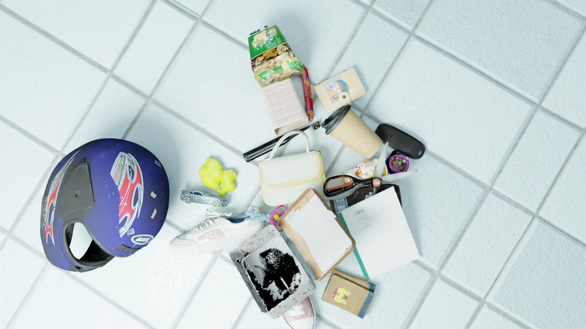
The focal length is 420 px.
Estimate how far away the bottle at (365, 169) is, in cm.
104.4
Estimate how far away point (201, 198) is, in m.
1.042
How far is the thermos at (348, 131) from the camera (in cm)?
104.3
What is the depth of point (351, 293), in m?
1.032
